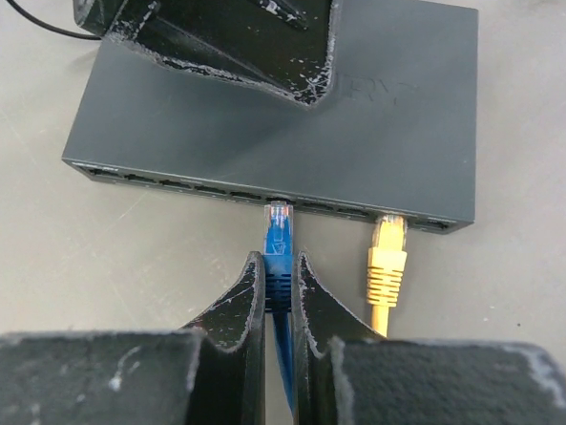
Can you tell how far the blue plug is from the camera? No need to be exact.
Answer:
0.14 m
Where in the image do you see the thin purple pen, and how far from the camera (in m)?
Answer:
I don't see the thin purple pen anywhere in the frame.
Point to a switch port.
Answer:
(277, 200)
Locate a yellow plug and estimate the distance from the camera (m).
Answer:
(387, 255), 0.14 m
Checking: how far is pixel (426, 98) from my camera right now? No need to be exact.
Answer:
0.15 m
